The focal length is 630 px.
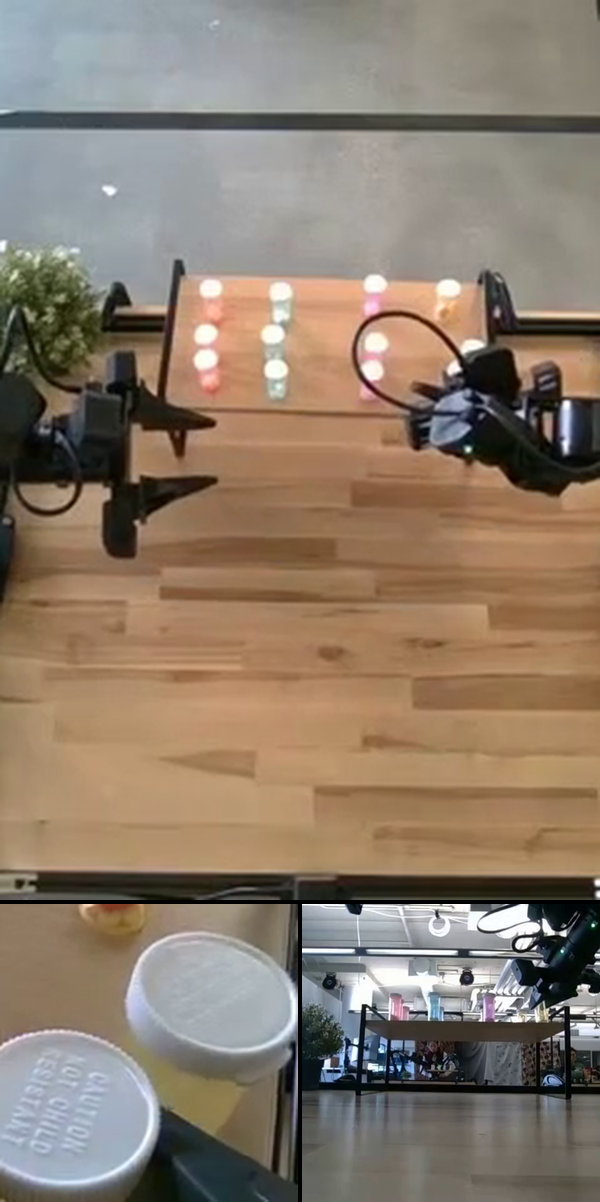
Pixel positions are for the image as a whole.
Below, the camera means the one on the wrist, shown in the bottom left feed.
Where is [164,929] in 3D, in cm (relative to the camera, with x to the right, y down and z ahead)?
(0.4, -3.9, 20.4)

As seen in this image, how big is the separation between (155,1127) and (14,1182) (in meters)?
0.020

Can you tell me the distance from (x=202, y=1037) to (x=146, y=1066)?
1.2cm

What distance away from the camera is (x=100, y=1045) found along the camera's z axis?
9.0 cm

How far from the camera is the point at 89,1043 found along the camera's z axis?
3.52 inches

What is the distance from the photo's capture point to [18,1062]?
0.085 meters

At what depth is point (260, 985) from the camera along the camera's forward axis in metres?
0.106

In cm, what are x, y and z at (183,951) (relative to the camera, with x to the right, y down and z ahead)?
(0.5, -1.7, 10.8)

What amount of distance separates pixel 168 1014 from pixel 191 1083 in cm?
1.2

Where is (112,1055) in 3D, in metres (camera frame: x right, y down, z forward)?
(-0.005, 0.000, 0.089)

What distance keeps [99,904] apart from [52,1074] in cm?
12.0

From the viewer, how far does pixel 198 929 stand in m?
0.207

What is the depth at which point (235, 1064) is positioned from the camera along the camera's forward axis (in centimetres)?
9.8

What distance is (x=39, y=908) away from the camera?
199mm

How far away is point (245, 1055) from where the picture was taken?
0.097 meters

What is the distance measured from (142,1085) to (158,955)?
28mm

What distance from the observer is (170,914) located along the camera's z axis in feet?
0.685

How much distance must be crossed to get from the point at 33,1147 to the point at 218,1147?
2.5 centimetres
